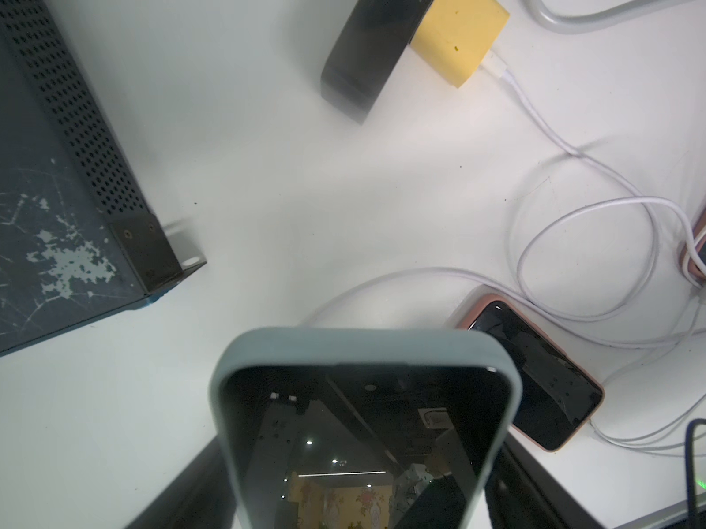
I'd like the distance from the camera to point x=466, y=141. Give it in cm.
21.0 centimeters
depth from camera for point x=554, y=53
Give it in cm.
20.2 centimeters
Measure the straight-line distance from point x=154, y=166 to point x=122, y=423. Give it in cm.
18.6 centimeters
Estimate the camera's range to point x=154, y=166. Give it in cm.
20.0 centimeters
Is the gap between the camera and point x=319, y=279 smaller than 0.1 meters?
no
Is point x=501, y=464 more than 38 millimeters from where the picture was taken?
yes
